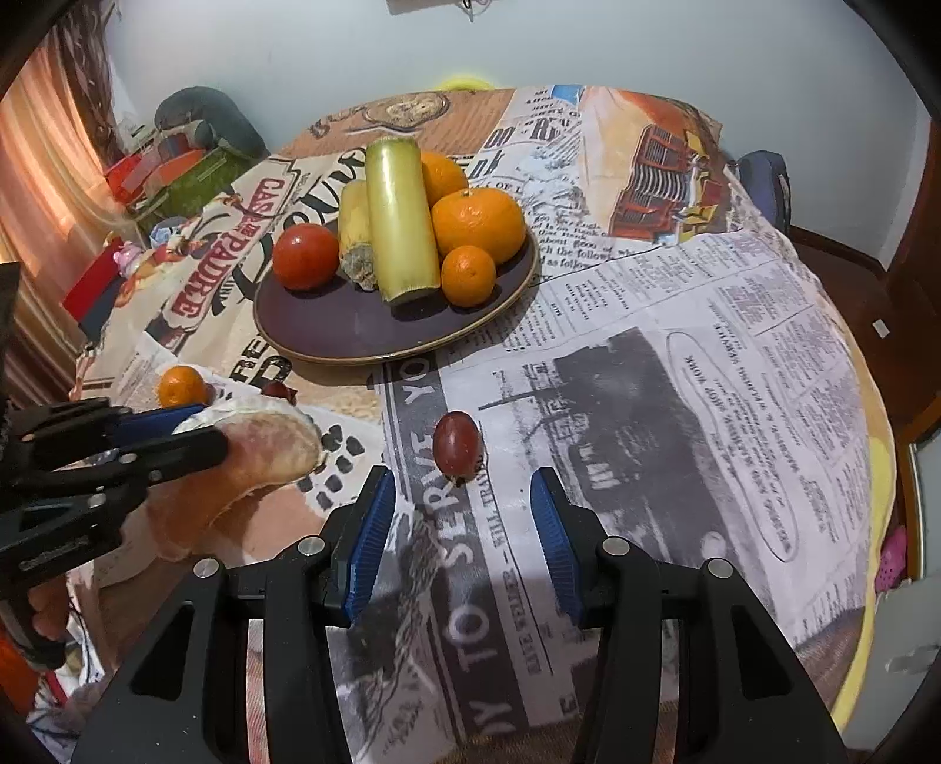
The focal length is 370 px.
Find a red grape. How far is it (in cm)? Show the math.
Pixel: (454, 442)
Edge pixels: (432, 447), (483, 447)
Apparent span = 483 − 432 = 51 px
True span ≈ 2.2 cm
Depth = focal length × true span / apparent span = 370 × 2.2 / 51 = 16.0 cm
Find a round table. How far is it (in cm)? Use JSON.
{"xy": [676, 382], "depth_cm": 16.1}
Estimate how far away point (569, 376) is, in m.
0.176
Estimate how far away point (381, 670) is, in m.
0.111
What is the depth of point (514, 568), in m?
0.131
